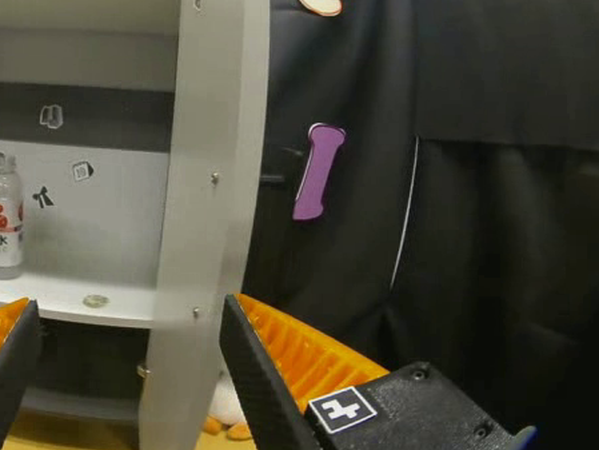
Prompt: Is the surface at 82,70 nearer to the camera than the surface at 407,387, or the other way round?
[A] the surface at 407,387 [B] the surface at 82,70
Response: A

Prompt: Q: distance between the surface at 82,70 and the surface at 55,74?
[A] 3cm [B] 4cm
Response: B

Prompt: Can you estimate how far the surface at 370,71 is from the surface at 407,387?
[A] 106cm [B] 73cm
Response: A

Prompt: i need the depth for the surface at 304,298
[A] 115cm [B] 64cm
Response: A

